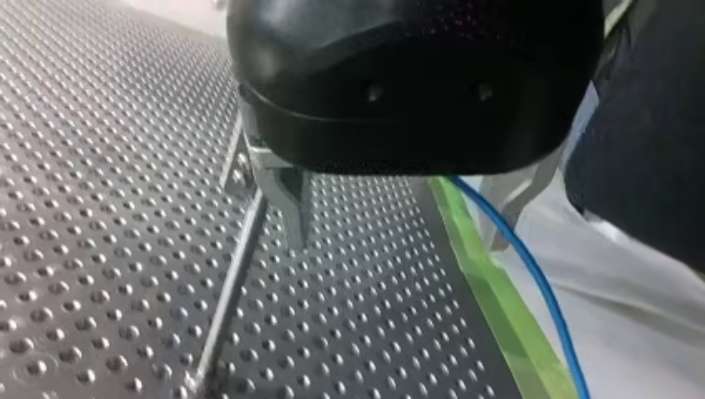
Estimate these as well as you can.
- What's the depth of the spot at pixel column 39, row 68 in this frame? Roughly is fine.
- 46 cm
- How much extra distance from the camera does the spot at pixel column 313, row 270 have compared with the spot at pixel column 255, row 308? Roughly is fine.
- 5 cm
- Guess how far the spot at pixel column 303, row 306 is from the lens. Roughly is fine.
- 32 cm
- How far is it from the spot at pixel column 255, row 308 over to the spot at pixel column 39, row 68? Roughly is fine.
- 34 cm
